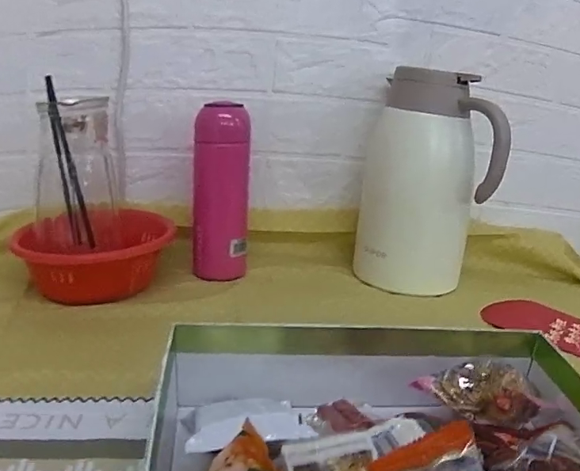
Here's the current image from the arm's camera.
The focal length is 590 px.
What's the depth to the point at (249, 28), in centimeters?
Estimated at 67.0 centimeters.

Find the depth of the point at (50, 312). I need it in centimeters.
55.2 centimeters, roughly.

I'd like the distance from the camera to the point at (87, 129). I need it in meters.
Estimated at 0.558 meters.

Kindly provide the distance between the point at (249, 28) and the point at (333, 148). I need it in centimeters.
Straight line: 18.1 centimeters.

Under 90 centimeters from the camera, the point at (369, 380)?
yes

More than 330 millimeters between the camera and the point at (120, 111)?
yes

